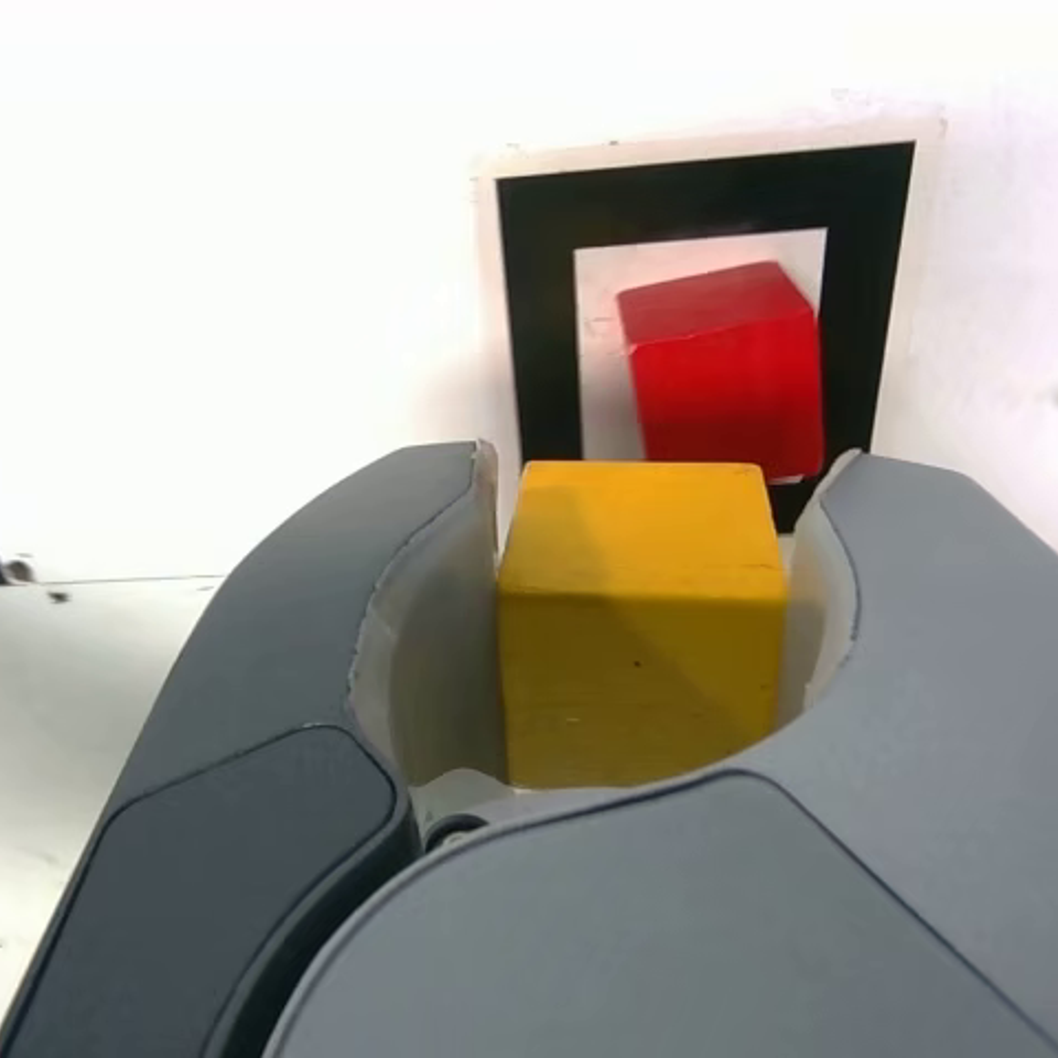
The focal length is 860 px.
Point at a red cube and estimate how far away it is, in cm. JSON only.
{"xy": [724, 342], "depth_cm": 18.6}
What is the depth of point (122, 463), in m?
0.254
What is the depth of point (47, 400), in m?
0.244
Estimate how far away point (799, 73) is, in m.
0.192
